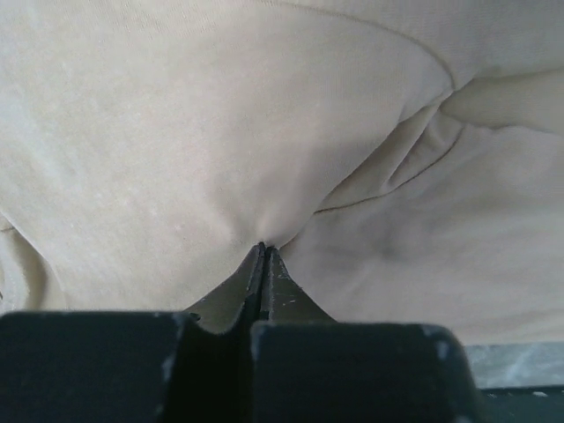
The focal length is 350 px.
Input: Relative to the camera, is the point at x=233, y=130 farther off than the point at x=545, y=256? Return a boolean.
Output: False
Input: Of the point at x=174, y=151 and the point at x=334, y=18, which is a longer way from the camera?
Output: The point at x=174, y=151
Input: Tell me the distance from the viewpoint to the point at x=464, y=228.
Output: 5.8 inches
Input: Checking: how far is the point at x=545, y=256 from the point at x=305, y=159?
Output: 4.7 inches
